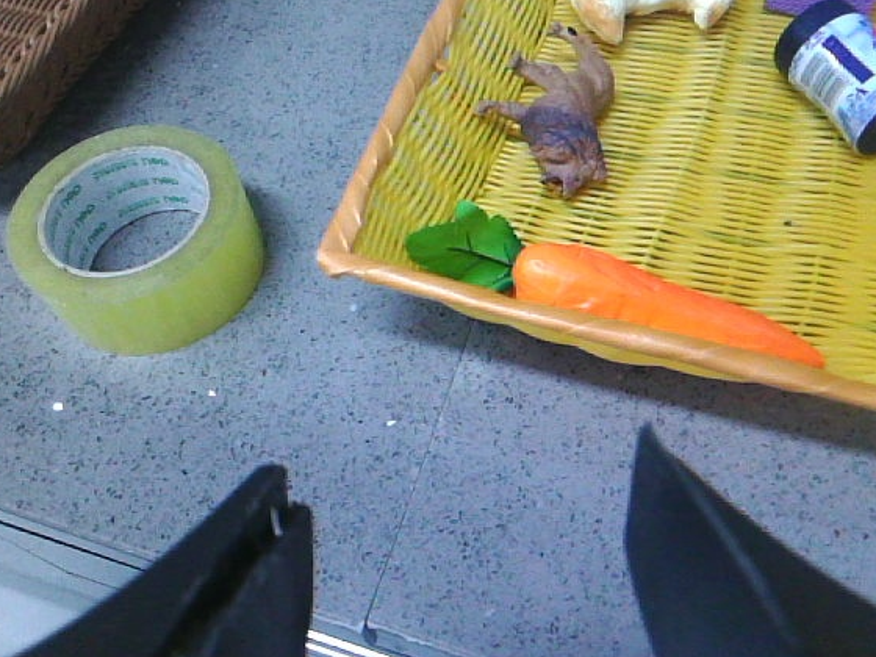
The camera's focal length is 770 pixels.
the yellow basket at (x=737, y=196) distance (gripper tips)	33.8 centimeters
the tape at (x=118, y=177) forward separation from the gripper tips along the approach axis	30.0 centimeters
range to the brown basket at (x=10, y=72)	39.8 centimeters
the brown basket at (x=10, y=72) horizontal side vs hand	left
